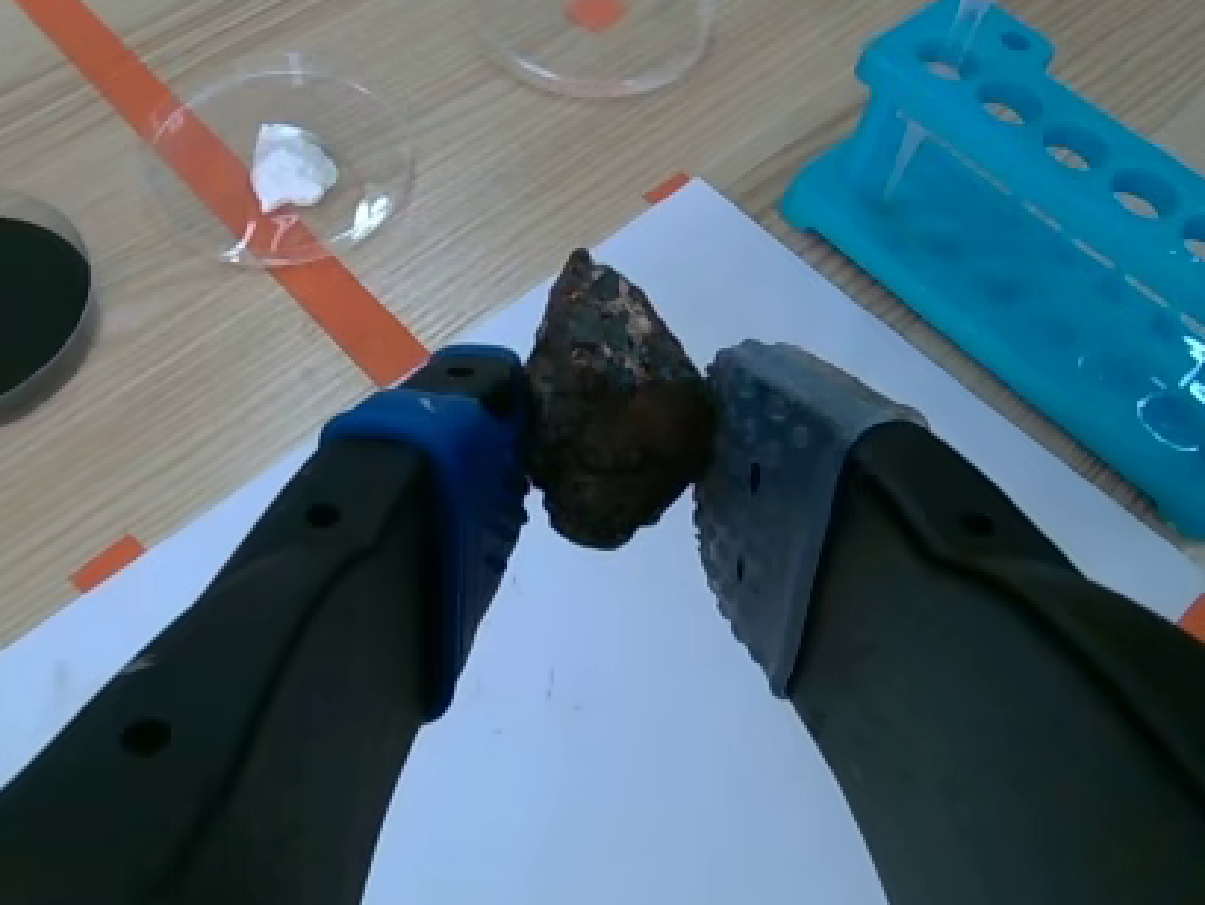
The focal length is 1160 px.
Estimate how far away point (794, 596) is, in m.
0.127
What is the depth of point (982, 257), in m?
0.365
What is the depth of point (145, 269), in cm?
37.0
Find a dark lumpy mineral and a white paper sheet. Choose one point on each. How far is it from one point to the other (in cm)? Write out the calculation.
Dark lumpy mineral: pixel (623, 402), depth ≈ 13.5 cm
White paper sheet: pixel (623, 844), depth ≈ 27.9 cm
Offset in the image plane ≈ 10.8 cm
Depth offset = 27.9 - 13.5 = 14.4 cm
Total distance = sqrt(offset in the image plane^2 + depth offset^2) = sqrt(10.8^2 + 14.4^2) = 18.0 cm
